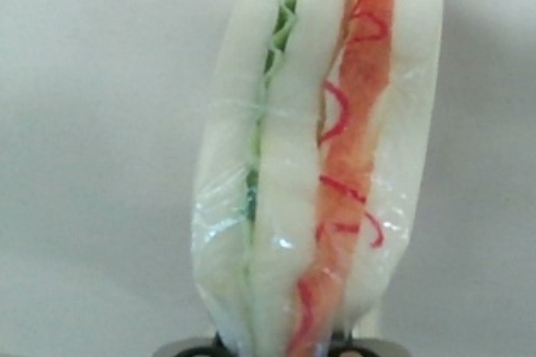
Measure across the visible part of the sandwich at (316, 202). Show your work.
Real size ≈ 4.6 cm
Edge pixels: (195, 181), (415, 219)
Size in the image = √((415 - 195)² + (219 - 181)²) = 223 px
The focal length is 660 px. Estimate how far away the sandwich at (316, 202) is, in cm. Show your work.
Depth = focal length × real size / size in the image = 660 × 4.6 / 223 = 13.6 cm
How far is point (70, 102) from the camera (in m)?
0.246
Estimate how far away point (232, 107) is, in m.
0.142
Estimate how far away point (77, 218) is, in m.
0.260
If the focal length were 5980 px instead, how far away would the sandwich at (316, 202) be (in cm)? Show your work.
Depth = focal length × real size / size in the image = 5980 × 4.6 / 223 = 123.4 cm
